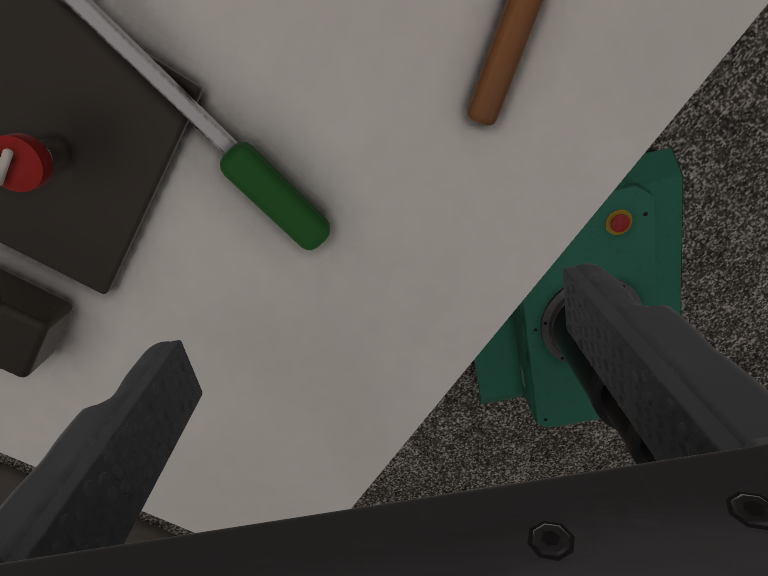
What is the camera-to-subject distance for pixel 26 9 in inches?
13.39

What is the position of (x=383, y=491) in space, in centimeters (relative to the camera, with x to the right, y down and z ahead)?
(-0.1, 59.5, 151.5)

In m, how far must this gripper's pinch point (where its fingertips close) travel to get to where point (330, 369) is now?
0.327

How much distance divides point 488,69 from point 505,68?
11 millimetres

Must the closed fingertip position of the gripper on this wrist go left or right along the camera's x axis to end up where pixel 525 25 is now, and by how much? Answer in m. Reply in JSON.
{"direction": "right", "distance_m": 0.096}

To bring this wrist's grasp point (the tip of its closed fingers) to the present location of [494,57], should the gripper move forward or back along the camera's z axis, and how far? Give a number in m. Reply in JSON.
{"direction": "forward", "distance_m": 0.197}

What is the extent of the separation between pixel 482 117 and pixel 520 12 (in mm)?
68

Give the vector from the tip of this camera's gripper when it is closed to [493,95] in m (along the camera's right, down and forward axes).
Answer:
(0.079, -0.147, 0.206)

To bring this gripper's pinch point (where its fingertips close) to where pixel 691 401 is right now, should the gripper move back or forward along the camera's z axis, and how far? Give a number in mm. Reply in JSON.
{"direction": "back", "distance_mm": 65}

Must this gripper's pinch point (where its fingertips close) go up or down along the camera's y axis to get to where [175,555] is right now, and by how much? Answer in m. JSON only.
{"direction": "down", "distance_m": 0.019}

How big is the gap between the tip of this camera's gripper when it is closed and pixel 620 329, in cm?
6.8

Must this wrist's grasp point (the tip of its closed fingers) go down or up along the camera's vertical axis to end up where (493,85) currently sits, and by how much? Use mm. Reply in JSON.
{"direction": "up", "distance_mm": 153}

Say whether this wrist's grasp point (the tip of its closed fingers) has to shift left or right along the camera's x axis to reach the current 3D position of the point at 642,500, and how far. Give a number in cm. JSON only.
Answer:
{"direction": "right", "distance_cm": 3.1}

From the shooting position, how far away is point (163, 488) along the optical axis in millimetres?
527

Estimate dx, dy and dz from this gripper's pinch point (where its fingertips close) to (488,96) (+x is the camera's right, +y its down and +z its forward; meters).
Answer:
(0.076, -0.146, 0.207)

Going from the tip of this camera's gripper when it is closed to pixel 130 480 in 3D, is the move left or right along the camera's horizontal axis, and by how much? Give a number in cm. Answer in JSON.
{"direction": "left", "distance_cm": 5.4}

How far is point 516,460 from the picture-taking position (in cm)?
147.1

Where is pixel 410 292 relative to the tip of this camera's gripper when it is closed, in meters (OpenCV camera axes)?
(0.026, -0.010, 0.287)

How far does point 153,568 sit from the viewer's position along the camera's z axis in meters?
0.062
